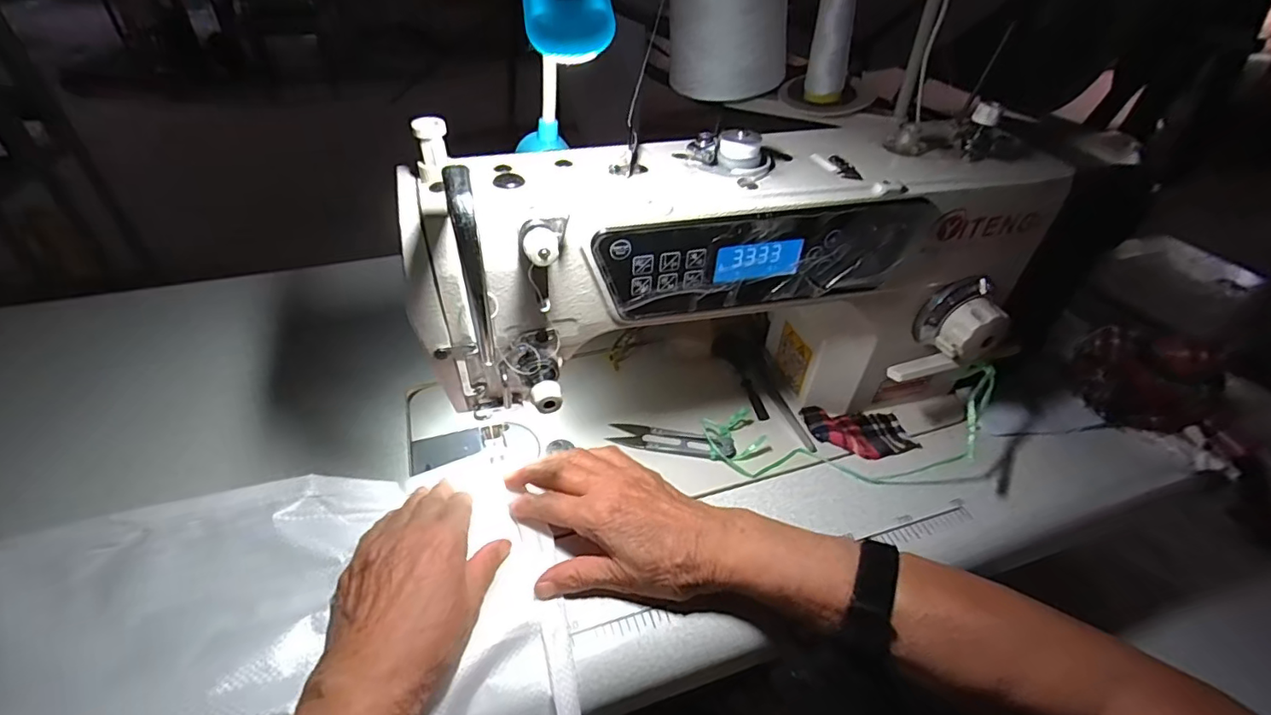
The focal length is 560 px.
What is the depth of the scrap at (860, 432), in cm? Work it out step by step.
Opposite edges: (810, 433), (918, 443)
Actual size ≈ 9.1 cm
Apparent size = sqrt((918 - 810)^2 + (443 - 433)^2) = 108 px
Distance from the camera = focal length * actual size / apparent size = 560 * 9.1 / 108 = 47.2 cm
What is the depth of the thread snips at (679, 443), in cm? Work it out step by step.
Opposite edges: (610, 437), (735, 453)
Actual size ≈ 10.3 cm
Apparent size = sqrt((735 - 610)^2 + (453 - 437)^2) = 126 px
Distance from the camera = focal length * actual size / apparent size = 560 * 10.3 / 126 = 45.8 cm
